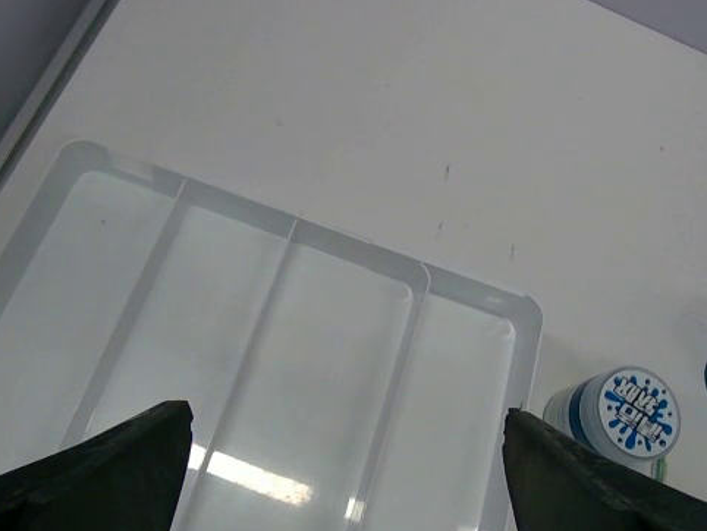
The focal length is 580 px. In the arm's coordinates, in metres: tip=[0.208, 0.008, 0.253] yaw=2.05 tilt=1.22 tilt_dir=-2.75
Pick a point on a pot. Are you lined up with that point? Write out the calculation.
Pot: at (613, 415)
Going straight down, the gripper lands at: (271, 495)
Error right in the image ≈ 0.210 m
Error up in the image ≈ 0.049 m
Image right, in the arm's axes = (cos(yaw), sin(yaw)) = (cos(2.05), sin(2.05)) = (-0.461, 0.887)
Image up, in the arm's axes = (-sin(yaw), cos(yaw)) = (-0.887, -0.461)
Move = error right * image right + error up * image up = 0.210 * (-0.461, 0.887) + 0.049 * (-0.887, -0.461) = (-0.140, 0.164) m
Goal = tip + move = (0.208, 0.008) + (-0.140, 0.164) = (0.068, 0.172) m
Length of the move = sqrt((-0.140)^2 + 0.164^2) = 0.216 m
Lined up (within 0.02 m)? 0.216 >= 0.02, so no
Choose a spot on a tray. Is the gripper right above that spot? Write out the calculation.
Tray: at (235, 395)
Going straight down, the gripper lands at: (271, 495)
Error right in the image ≈ -0.028 m
Error up in the image ≈ 0.064 m
Image right, in the arm's axes = (cos(yaw), sin(yaw)) = (cos(2.05), sin(2.05)) = (-0.461, 0.887)
Image up, in the arm's axes = (-sin(yaw), cos(yaw)) = (-0.887, -0.461)
Move = error right * image right + error up * image up = -0.028 * (-0.461, 0.887) + 0.064 * (-0.887, -0.461) = (-0.044, -0.054) m
Goal = tip + move = (0.208, 0.008) + (-0.044, -0.054) = (0.164, -0.046) m
Length of the move = sqrt((-0.044)^2 + (-0.054)^2) = 0.070 m
Lined up (within 0.02 m)? 0.070 >= 0.02, so no
